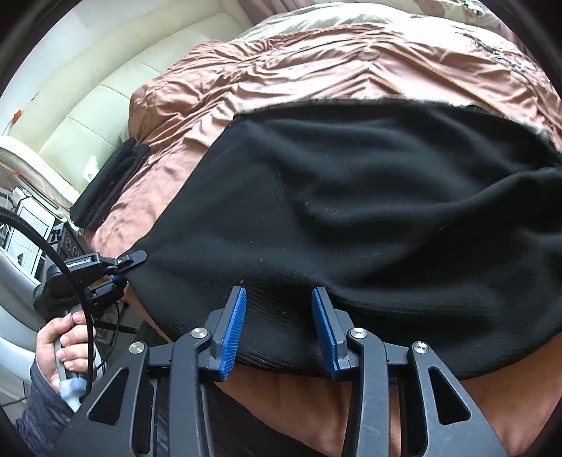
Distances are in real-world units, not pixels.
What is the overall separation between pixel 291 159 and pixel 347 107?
3.66 inches

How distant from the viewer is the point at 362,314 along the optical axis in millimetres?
116

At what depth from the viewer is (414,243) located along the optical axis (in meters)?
0.118

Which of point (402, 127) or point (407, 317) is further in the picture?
point (402, 127)

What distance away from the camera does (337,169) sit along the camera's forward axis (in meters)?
0.174

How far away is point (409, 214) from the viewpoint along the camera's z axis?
0.124 meters

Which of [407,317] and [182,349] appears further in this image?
[407,317]

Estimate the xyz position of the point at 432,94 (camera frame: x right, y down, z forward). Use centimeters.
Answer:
(21.4, -20.6, 21.0)

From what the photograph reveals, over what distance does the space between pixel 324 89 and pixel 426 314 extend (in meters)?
0.357

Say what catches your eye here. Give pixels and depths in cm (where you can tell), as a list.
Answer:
- cream padded headboard [88,105]
- brown bedspread [316,66]: 37.3 cm
- black cable [63,260]

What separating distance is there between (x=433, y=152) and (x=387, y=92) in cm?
16.9

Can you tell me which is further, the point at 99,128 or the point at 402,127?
the point at 99,128

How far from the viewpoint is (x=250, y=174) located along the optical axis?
0.753 ft

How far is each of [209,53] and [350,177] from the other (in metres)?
0.907

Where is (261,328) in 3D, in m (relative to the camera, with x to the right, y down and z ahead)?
(-0.011, 0.055, 0.138)

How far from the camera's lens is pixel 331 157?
0.614ft

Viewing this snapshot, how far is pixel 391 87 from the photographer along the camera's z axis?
0.242m

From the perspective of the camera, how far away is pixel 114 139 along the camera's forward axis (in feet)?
2.315
